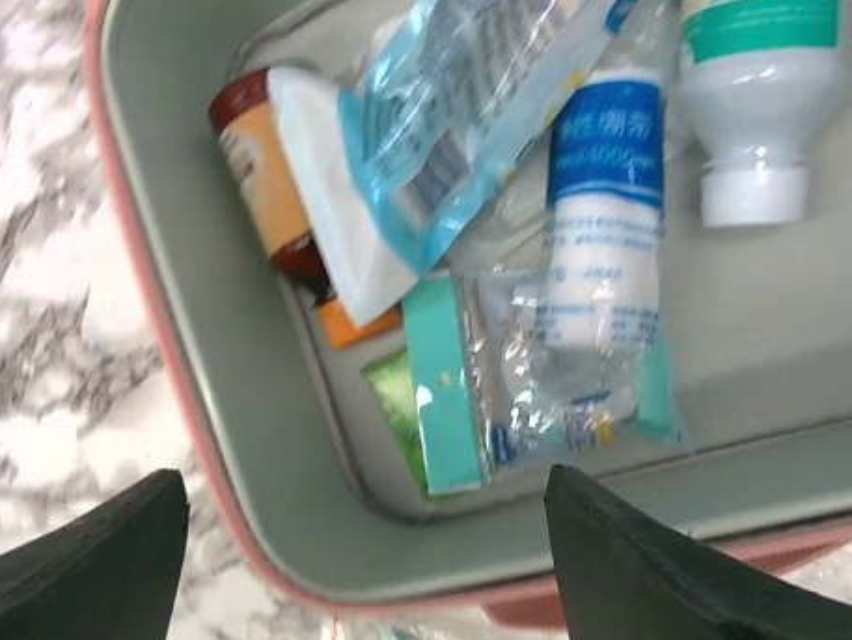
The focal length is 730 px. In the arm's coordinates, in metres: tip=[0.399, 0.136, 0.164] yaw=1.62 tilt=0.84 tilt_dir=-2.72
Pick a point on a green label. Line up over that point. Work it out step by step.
Green label: at (776, 19)
Spot straight below the gripper: (501, 407)
Offset right in the picture ≈ 0.081 m
Offset up in the picture ≈ 0.111 m
Picture right, in the arm's axes = (cos(yaw), sin(yaw)) = (cos(1.62), sin(1.62)) = (-0.049, 0.999)
Picture up, in the arm's axes = (-sin(yaw), cos(yaw)) = (-0.999, -0.049)
Move = offset right × picture right + offset up × picture up = 0.081 × (-0.049, 0.999) + 0.111 × (-0.999, -0.049) = (-0.115, 0.075) m
Goal = tip + move = (0.399, 0.136) + (-0.115, 0.075) = (0.284, 0.211) m
Length of the move = √((-0.115)² + 0.075²) = 0.137 m
Lined up to begin with (within 0.02 m)? 0.137 ≥ 0.02, so no
